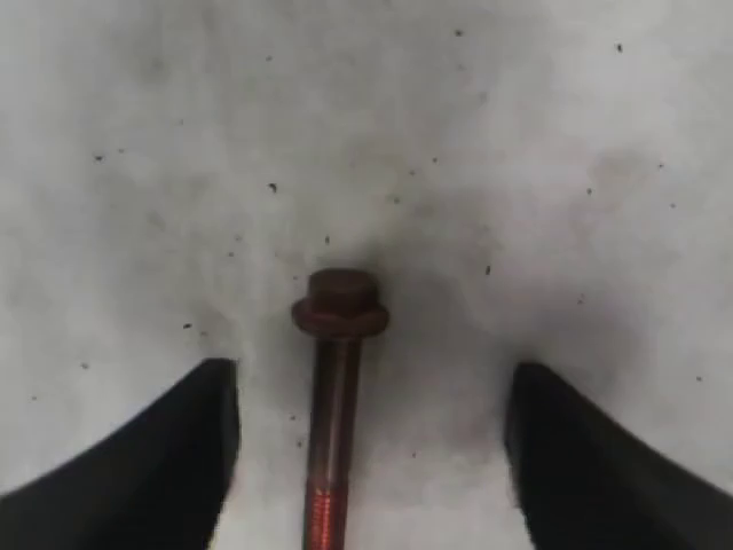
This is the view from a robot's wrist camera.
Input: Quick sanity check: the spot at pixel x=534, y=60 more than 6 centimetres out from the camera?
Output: yes
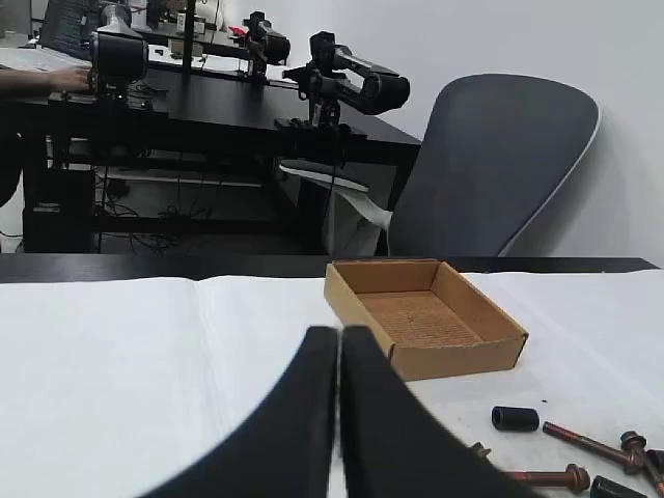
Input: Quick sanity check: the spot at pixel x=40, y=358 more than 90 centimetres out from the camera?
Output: no
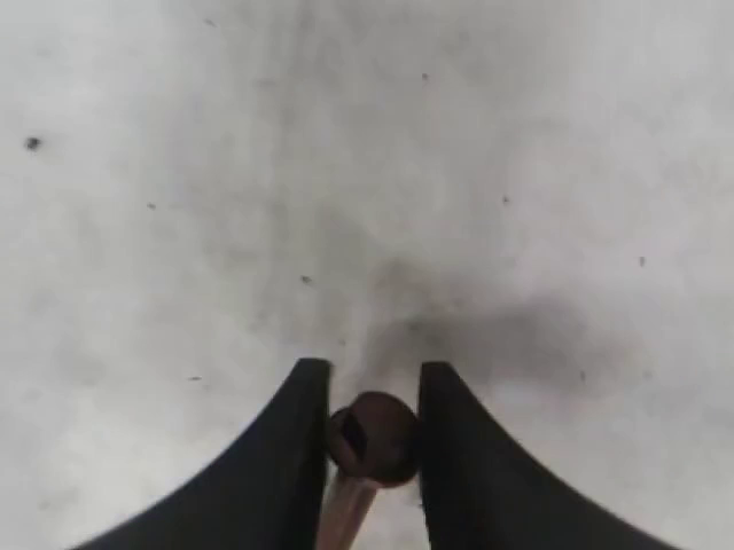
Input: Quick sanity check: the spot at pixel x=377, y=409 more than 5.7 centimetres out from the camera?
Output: yes
